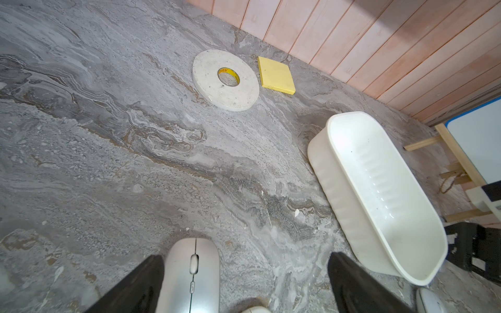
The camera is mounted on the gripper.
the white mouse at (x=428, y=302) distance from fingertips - 40.3cm.
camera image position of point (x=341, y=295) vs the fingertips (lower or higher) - Lower.
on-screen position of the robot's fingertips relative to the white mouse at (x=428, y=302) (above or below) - Above.
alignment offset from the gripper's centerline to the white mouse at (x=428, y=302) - Right: 30.6cm; down: 24.3cm.
